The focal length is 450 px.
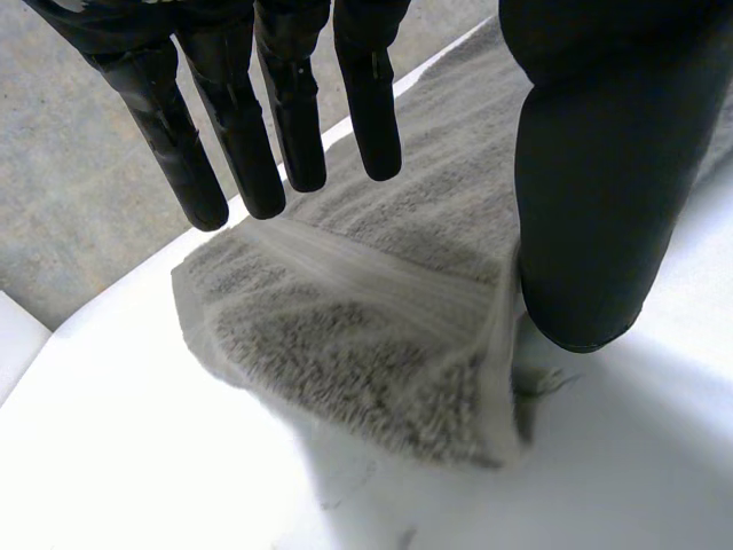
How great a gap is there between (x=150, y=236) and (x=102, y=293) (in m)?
0.099

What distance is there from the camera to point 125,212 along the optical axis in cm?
60.1

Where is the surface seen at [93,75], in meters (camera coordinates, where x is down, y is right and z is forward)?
(-0.247, -0.333, 0.540)

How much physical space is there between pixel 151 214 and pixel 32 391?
0.275m

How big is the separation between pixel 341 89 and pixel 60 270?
0.458 meters

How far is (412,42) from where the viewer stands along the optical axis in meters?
0.652

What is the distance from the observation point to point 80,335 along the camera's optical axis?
1.613 feet

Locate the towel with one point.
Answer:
(345, 332)

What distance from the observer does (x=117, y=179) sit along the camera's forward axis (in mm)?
585

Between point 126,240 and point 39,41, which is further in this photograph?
point 126,240

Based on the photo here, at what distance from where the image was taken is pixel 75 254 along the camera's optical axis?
59.7cm

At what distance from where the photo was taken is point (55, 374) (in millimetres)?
423

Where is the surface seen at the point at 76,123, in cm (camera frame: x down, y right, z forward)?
(-19.3, -36.0, 55.1)

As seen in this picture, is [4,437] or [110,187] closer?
[4,437]

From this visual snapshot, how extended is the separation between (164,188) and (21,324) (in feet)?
0.801

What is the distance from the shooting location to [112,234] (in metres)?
0.605

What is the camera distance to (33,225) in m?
0.571

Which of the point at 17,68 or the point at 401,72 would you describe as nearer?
the point at 17,68
